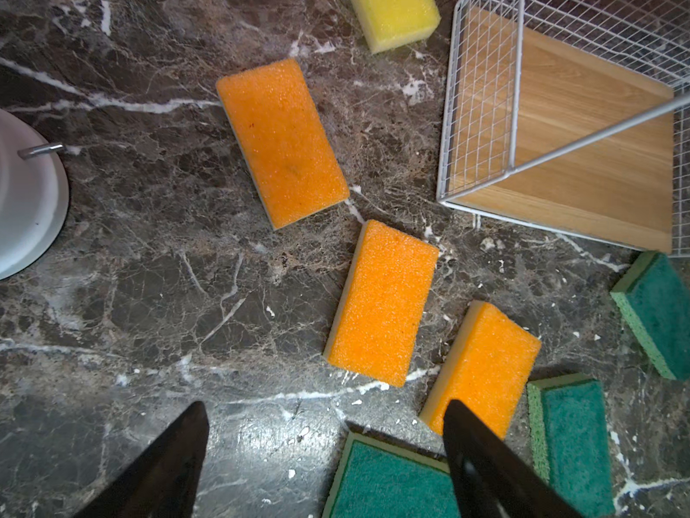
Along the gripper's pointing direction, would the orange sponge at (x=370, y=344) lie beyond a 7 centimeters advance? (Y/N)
Y

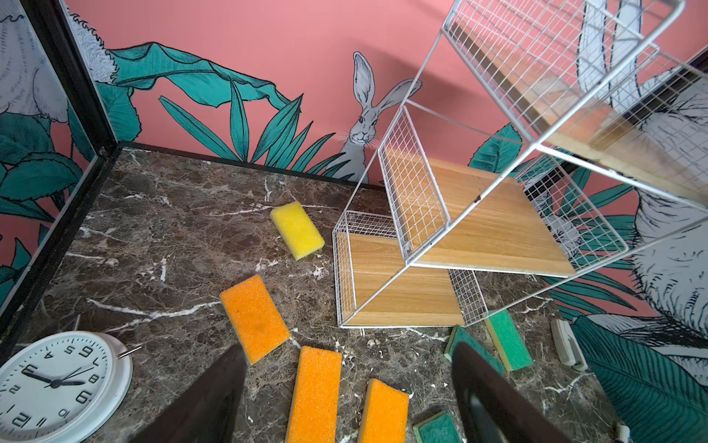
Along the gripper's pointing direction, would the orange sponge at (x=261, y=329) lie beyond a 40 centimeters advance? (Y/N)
N

